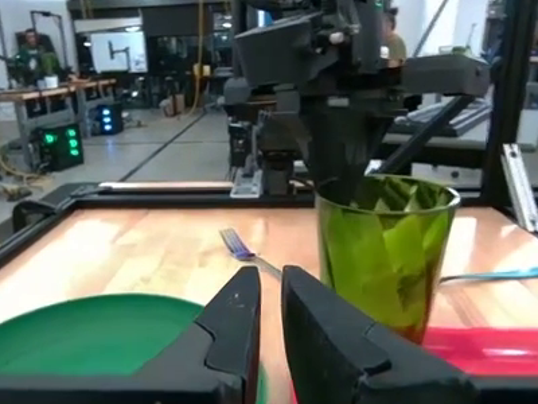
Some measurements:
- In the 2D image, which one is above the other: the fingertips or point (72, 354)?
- The fingertips.
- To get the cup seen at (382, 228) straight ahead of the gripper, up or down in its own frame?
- Down.
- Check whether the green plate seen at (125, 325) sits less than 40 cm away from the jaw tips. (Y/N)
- Y.
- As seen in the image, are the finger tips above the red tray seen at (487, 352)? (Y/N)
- Y.
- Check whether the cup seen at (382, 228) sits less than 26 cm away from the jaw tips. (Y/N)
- Y.
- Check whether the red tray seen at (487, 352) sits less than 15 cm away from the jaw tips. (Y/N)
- N.
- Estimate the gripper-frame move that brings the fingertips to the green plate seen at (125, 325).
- Left 10.8 cm, then down 17.1 cm, then forward 24.1 cm.
